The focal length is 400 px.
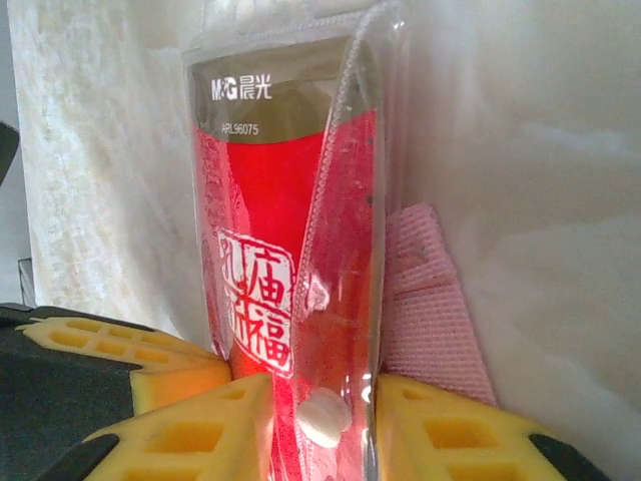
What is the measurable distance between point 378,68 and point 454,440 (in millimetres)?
70

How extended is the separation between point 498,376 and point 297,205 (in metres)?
0.052

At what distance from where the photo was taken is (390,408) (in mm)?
75

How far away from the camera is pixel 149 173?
162mm

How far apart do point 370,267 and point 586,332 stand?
0.039m

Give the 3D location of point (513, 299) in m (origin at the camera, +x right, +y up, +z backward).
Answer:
(0.034, -0.010, -0.069)

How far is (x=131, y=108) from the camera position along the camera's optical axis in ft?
0.530

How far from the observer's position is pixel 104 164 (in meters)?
0.197

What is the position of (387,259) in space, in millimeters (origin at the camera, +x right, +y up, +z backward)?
(14, -3, -85)

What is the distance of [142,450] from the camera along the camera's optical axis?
60 mm

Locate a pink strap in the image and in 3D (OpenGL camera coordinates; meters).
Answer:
[431, 311], at (0.023, -0.014, -0.081)

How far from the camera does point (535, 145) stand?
61 mm

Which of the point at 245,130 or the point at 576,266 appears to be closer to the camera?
the point at 576,266

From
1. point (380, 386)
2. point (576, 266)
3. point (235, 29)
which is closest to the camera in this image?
point (576, 266)

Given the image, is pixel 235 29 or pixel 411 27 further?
pixel 235 29

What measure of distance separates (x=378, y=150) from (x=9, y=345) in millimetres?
104

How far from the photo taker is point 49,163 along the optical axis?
0.270 metres

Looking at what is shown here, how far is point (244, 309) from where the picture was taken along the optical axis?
10.6cm
